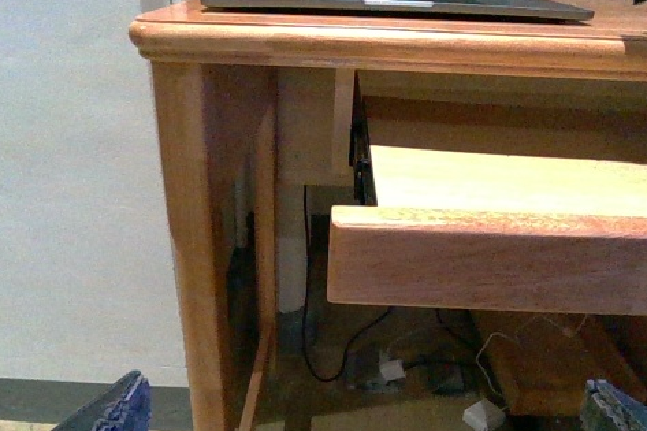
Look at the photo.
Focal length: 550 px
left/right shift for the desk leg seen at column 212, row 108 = 91 millimetres to the left
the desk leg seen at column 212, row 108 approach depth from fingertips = 365 millimetres
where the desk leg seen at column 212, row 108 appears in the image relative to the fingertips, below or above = above
